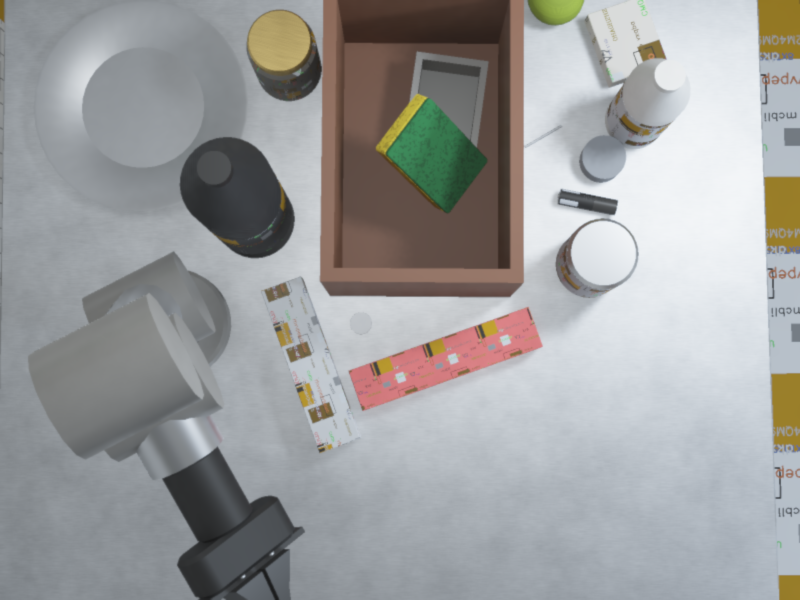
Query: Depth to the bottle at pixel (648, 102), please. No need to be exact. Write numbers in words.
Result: One hundred twenty-eight centimetres.
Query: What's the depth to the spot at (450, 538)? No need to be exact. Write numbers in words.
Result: One hundred forty centimetres.
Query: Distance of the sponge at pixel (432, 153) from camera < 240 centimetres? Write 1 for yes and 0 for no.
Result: 1
